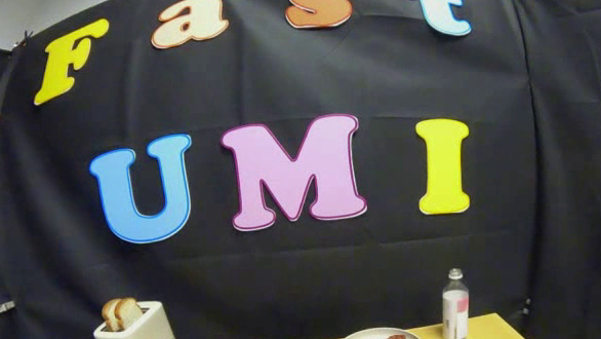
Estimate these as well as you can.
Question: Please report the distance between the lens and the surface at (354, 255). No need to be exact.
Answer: 88 cm

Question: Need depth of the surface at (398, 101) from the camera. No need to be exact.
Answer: 94 cm

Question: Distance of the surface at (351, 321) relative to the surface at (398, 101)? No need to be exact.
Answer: 75 cm

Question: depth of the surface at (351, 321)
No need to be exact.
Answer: 86 cm

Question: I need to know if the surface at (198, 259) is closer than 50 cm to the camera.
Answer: No

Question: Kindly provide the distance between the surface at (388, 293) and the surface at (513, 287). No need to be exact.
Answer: 49 cm

